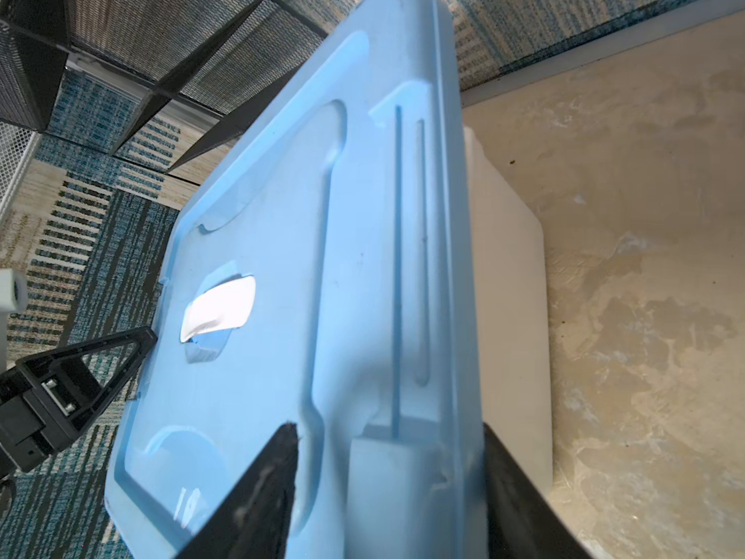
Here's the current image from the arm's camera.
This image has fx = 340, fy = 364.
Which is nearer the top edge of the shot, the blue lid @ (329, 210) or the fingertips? the blue lid @ (329, 210)
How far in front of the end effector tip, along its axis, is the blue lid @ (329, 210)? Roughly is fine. 7 centimetres
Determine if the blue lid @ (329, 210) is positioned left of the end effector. yes
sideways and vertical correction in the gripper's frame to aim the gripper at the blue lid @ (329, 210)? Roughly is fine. 2 centimetres left / 4 centimetres up
